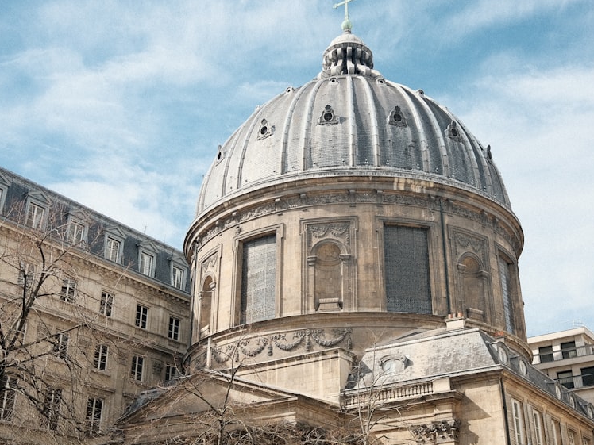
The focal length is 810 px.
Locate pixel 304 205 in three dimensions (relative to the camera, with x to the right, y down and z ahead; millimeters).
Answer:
(413, -903, 43760)

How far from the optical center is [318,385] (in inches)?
1414

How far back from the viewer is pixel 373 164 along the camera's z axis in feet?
145

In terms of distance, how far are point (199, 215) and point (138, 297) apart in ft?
19.8

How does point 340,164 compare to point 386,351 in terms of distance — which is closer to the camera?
point 386,351

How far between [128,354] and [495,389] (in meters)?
21.1

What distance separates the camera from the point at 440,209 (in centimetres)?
4385

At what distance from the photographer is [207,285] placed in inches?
1865

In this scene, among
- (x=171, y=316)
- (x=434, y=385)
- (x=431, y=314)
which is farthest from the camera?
(x=171, y=316)

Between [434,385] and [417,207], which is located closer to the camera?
[434,385]

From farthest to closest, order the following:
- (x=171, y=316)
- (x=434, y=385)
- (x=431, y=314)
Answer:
1. (x=171, y=316)
2. (x=431, y=314)
3. (x=434, y=385)

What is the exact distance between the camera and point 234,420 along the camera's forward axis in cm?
2690

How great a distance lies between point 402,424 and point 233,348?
10.8 metres

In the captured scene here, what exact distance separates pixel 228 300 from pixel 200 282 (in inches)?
160

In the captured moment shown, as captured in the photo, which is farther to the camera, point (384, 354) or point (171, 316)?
point (171, 316)

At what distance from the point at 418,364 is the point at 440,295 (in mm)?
7198

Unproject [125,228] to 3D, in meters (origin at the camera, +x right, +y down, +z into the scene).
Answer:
(-10.72, 0.39, 51.25)

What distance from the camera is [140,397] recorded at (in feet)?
127

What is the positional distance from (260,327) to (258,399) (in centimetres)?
879

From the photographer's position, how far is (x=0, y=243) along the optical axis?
4021 centimetres

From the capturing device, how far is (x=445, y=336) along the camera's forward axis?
35.2 meters

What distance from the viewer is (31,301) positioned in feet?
61.0

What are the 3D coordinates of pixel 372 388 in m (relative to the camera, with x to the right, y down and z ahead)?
(2.85, 6.24, 30.41)
